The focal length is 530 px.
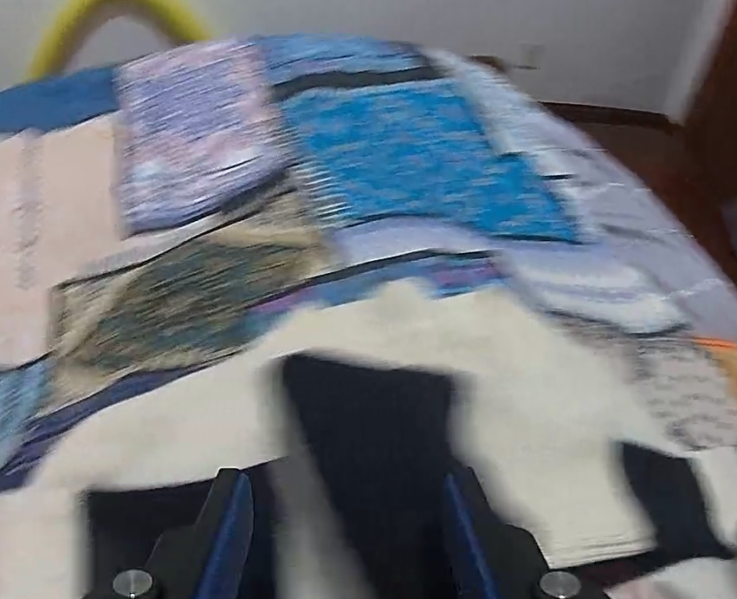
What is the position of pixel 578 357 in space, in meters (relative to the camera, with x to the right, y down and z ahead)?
(0.133, 0.035, 0.319)

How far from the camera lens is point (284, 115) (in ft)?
1.832

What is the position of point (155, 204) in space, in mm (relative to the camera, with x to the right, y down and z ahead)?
(-200, -93, 472)

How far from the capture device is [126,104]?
0.539 metres

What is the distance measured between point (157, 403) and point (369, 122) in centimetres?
41.4

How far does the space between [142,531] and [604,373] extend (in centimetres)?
29.0

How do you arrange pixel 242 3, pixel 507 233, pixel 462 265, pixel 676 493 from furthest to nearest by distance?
pixel 242 3 → pixel 507 233 → pixel 462 265 → pixel 676 493

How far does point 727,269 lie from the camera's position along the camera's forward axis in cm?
144.2

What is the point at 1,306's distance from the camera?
0.391 m

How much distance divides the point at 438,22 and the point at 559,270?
1.312 m

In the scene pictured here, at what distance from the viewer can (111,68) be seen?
1.900ft

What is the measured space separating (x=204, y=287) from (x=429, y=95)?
1.196 ft

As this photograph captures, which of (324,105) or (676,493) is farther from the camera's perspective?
(324,105)

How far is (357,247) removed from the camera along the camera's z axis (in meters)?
0.383

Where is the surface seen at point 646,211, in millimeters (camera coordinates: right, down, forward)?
(343, -114, 590)

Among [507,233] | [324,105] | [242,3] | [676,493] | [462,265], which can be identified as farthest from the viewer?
[242,3]

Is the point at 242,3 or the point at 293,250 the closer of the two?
the point at 293,250

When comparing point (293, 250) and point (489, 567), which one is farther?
point (293, 250)

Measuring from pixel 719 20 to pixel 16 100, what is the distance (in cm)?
235.7

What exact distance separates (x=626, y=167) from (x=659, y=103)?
617 millimetres

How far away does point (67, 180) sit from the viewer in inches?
18.63

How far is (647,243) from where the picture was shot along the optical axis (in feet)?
1.812

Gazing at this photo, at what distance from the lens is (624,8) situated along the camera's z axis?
1600 mm
